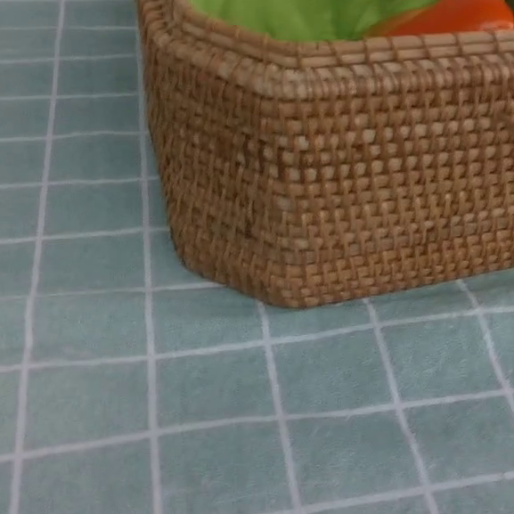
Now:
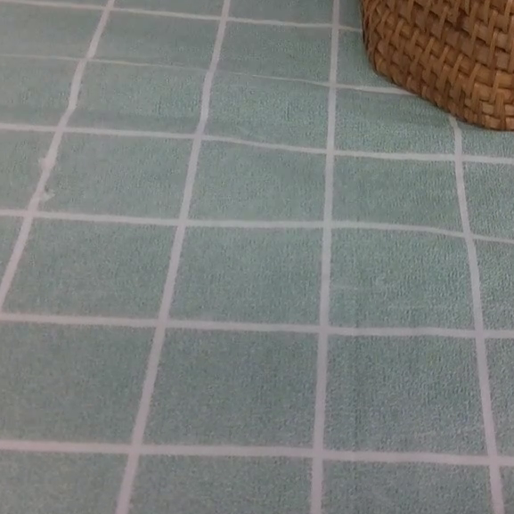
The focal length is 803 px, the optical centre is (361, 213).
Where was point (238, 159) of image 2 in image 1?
[66, 381]
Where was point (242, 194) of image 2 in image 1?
[73, 417]
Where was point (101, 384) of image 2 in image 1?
out of view
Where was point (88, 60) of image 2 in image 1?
out of view
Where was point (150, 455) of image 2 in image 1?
out of view
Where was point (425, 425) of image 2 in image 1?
out of view
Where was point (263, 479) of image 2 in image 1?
out of view
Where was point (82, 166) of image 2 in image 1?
out of view
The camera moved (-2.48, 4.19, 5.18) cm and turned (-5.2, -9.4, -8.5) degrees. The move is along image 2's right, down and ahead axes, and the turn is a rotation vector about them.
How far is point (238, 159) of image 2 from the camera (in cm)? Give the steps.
In image 1: (66, 381)
Lens distortion: small
Corrected for the turn = (66, 381) rotated by (5.2, 9.4, 8.5) degrees = (196, 267)
Parallax in y = 267 - 159 = 108 px
Pixels from centre = 267 - 213 = 54 px
Depth = (focal length * move down - pixels from centre * move ahead) / parallax = (803 * 4.19 - 54 * 5.18) / 108 = (3364.57 - 279.72) / 108 = 3084.85 / 108 = 28.6 cm
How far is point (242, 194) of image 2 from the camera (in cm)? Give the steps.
In image 1: (73, 417)
Lens distortion: small
Corrected for the turn = (73, 417) rotated by (5.2, 9.4, 8.5) degrees = (198, 301)
Parallax in y = 301 - 194 = 107 px
Pixels from centre = 301 - 213 = 88 px
Depth = (focal length * move down - pixels from centre * move ahead) / parallax = (803 * 4.19 - 88 * 5.18) / 107 = (3364.57 - 455.84) / 107 = 2908.73 / 107 = 27.2 cm
